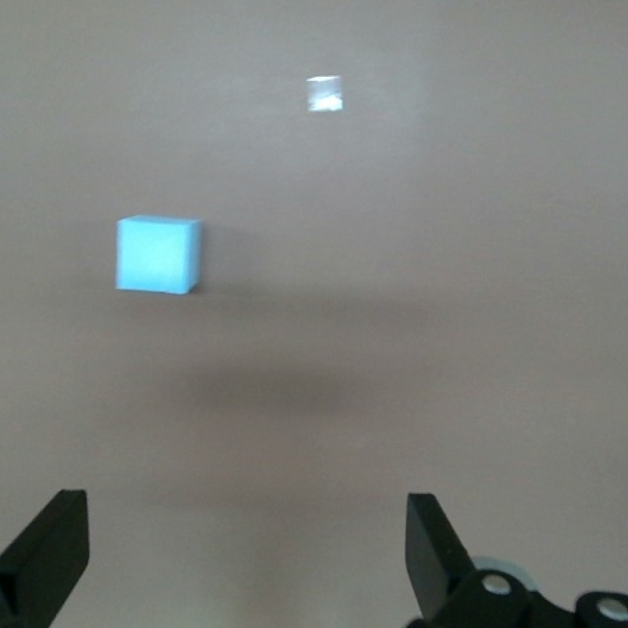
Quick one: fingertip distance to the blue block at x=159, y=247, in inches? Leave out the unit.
13.4

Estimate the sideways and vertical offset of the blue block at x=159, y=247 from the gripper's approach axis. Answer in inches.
left 3.9 / up 3.1

